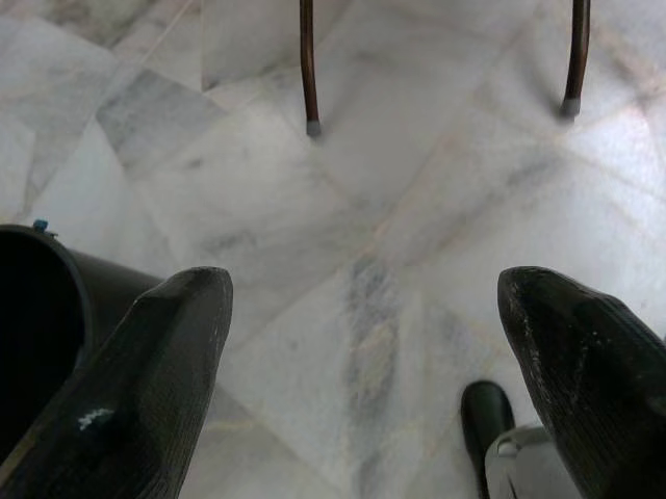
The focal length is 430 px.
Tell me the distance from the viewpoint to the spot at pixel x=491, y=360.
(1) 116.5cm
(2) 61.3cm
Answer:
2
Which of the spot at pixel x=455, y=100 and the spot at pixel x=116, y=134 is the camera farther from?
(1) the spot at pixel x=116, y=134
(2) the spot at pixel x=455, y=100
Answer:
1
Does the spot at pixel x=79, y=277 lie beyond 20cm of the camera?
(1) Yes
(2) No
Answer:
1
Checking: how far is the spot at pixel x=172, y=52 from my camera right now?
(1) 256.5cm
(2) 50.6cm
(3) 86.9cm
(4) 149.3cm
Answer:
3
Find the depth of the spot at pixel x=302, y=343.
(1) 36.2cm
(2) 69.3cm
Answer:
2
